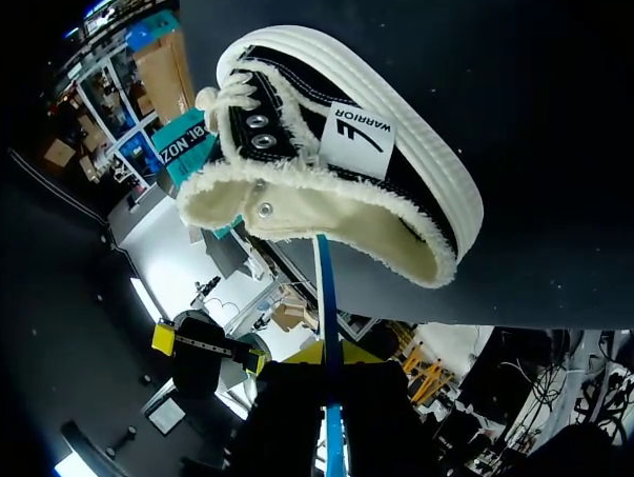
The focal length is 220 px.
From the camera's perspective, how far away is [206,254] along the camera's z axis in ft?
11.043

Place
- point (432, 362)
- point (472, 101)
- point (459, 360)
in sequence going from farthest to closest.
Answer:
point (432, 362)
point (459, 360)
point (472, 101)

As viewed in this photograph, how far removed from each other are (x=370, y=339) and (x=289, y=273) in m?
0.970

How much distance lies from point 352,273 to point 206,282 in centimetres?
348.6

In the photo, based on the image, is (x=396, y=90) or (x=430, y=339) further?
(x=430, y=339)

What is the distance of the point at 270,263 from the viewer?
1.442 metres

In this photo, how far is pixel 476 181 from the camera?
0.104 metres

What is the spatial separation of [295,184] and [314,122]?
3.9cm

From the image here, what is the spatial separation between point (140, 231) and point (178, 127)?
13.632ft

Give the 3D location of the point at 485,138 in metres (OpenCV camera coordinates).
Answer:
(0.088, -0.056, 0.083)

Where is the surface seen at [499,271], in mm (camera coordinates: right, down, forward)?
(135, 21, 121)

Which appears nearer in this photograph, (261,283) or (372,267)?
(372,267)

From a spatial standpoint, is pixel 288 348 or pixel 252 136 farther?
pixel 288 348

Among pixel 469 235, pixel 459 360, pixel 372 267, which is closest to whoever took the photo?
pixel 469 235

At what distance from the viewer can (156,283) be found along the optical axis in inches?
119.98

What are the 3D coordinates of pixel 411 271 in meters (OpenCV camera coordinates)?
(0.064, 0.021, 0.139)

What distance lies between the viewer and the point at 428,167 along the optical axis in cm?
9.9

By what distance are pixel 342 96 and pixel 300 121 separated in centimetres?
2.8

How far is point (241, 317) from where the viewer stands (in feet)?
4.141

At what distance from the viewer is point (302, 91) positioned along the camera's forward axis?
0.345 ft

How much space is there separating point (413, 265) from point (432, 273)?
18 mm

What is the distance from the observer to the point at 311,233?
15.9cm

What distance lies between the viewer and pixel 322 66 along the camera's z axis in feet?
0.330
